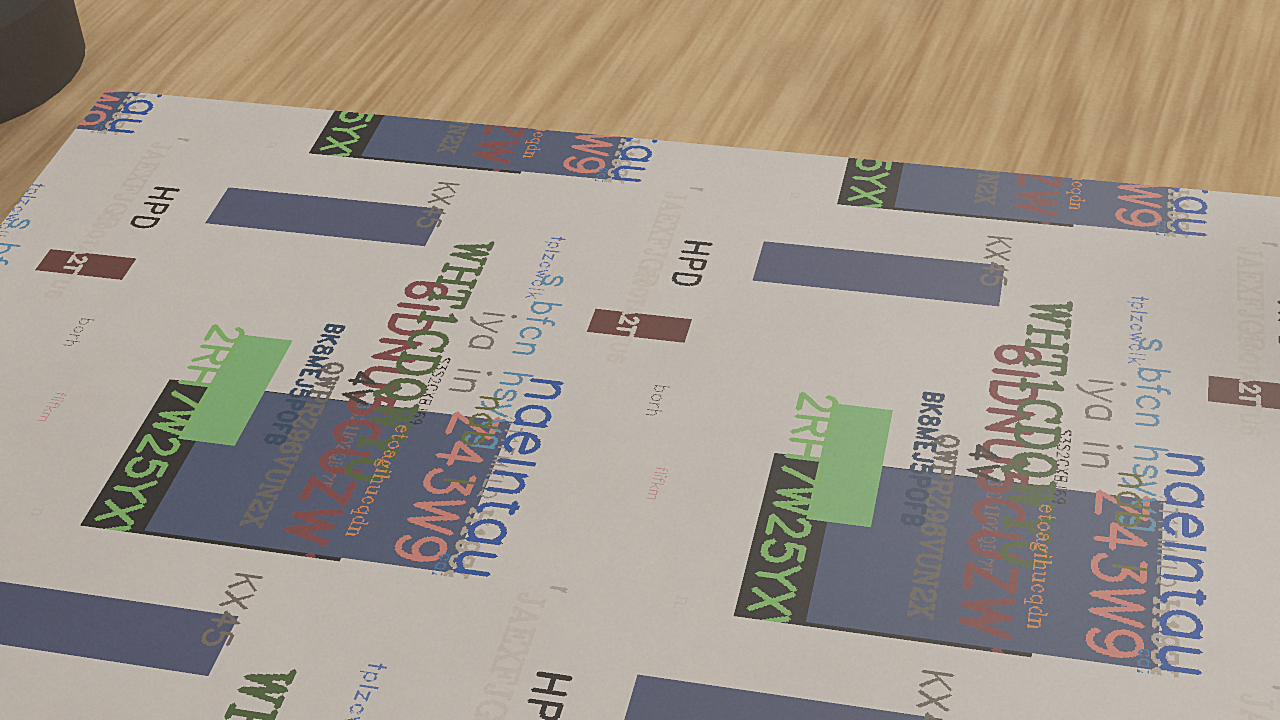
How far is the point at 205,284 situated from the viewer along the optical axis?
32.1 cm

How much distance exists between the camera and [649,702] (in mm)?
251

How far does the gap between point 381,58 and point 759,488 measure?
0.153 metres

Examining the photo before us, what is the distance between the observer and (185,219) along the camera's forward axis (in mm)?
336

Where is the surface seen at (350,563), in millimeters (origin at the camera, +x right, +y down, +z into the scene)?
(-40, 28, 272)

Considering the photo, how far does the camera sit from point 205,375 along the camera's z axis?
30.4 centimetres

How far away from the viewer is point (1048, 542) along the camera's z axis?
269 mm

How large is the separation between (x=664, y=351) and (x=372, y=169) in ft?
0.239

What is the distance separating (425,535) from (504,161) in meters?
0.092

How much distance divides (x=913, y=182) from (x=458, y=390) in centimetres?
9.0

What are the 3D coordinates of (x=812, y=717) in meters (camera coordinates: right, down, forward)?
(0.022, 0.045, 0.248)

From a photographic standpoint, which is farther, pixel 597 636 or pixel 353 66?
pixel 353 66

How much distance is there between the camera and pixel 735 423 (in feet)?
0.953

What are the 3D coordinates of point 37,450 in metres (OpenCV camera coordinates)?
(-0.090, 0.013, 0.292)

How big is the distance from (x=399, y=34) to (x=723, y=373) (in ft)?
0.444

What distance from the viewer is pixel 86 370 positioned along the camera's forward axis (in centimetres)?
30.6

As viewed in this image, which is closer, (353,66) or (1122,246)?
(1122,246)

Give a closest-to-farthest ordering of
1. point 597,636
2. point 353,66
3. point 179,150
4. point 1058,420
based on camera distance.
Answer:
1. point 597,636
2. point 1058,420
3. point 179,150
4. point 353,66

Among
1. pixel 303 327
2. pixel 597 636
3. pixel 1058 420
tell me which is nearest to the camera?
pixel 597 636

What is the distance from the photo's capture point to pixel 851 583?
0.265m

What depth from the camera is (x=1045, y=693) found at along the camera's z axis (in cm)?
24.9
